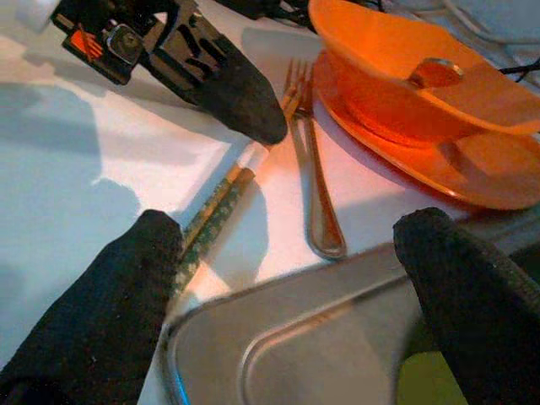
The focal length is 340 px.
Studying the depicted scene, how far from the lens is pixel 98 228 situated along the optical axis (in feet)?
0.500

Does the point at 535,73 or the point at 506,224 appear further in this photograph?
the point at 535,73

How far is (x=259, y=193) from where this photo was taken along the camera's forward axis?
0.195 m

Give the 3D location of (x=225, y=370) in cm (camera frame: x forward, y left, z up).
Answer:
(12.0, 1.6, -5.9)

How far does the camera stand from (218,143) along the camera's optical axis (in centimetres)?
21.5

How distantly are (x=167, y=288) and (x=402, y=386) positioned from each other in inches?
4.43

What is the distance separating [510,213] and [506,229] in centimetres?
2.3

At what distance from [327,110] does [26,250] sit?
0.213 meters

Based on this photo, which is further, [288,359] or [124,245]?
[288,359]

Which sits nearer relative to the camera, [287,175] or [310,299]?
[310,299]

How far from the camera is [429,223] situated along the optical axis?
88mm

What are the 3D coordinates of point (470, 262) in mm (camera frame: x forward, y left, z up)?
(72, -43, -12)

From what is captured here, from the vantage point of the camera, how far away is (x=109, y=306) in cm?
6.2

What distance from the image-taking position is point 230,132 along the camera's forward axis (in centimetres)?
22.5

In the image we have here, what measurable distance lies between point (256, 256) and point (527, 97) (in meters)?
0.293

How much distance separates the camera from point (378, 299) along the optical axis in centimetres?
16.4

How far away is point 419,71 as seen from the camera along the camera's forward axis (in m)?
0.207

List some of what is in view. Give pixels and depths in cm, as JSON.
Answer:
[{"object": "metal fork", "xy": [313, 181], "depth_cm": 21.3}]
